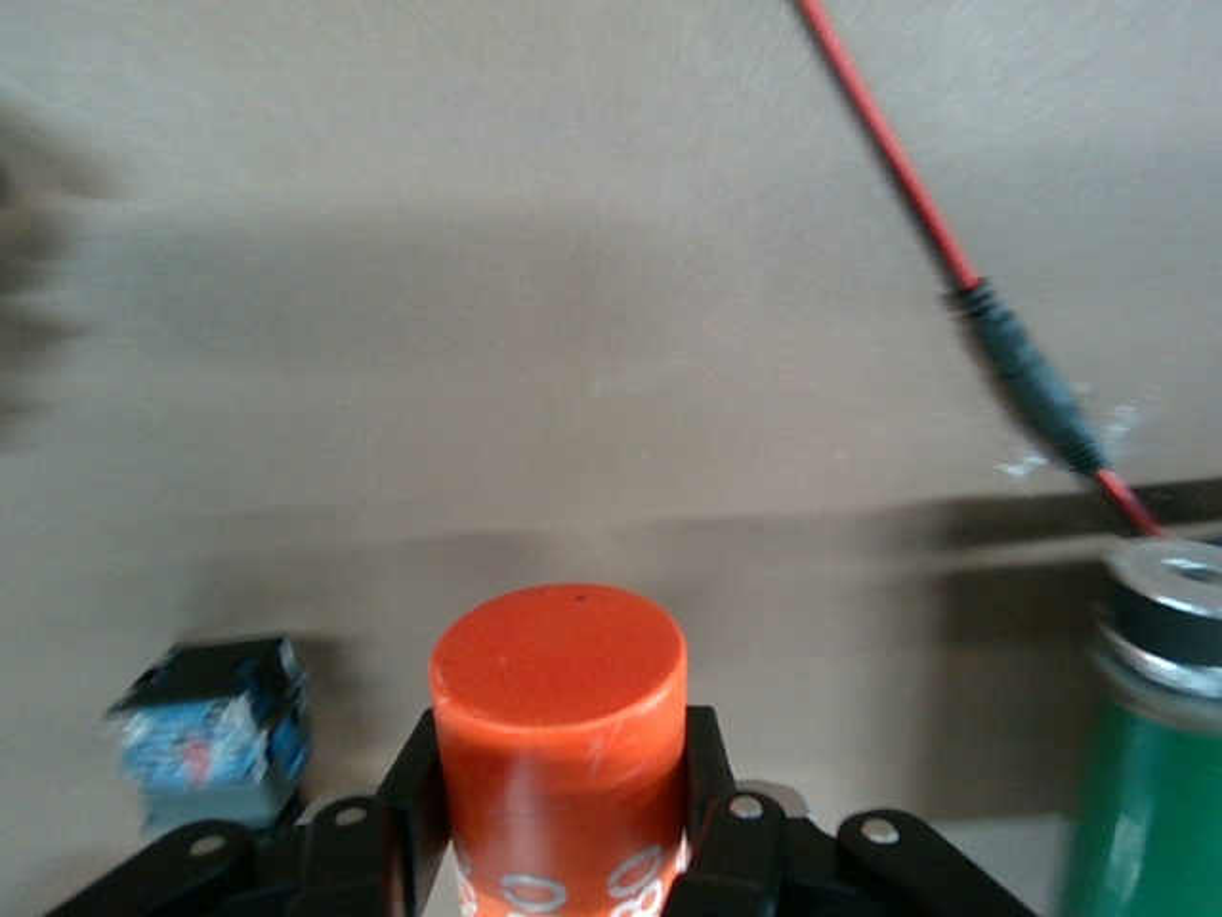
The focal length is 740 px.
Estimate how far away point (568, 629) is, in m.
0.142
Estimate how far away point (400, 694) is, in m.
0.214
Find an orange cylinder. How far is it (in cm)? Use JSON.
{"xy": [558, 698], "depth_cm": 12.3}
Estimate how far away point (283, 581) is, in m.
0.199
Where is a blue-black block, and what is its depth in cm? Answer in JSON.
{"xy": [212, 713], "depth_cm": 18.3}
